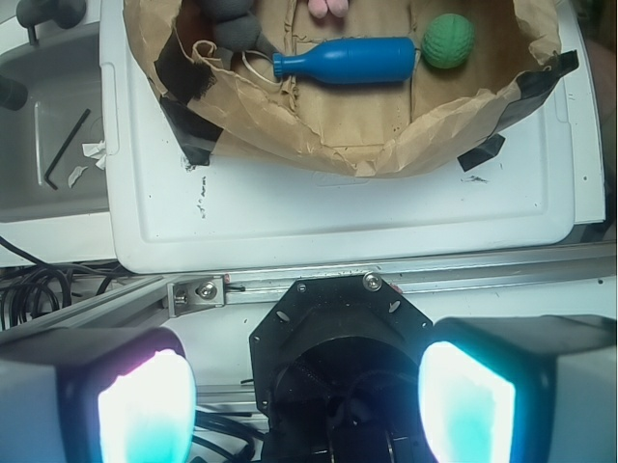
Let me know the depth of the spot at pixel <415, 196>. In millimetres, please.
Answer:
About 257 mm
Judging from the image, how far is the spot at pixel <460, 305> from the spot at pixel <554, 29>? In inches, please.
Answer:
About 7.8 in
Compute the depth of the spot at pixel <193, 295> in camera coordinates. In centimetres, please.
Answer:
About 26.4 cm
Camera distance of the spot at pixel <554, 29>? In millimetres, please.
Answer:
About 140 mm
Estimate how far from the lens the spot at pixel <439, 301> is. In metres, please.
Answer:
About 0.257 m
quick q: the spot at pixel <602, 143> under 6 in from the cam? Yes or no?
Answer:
No
